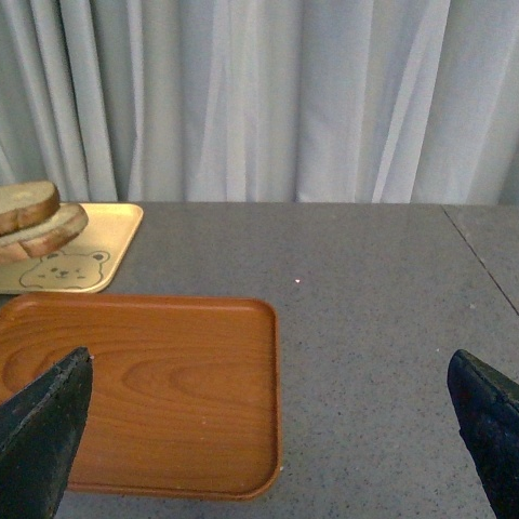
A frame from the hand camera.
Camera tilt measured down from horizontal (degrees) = 33
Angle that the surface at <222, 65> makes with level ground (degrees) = 86
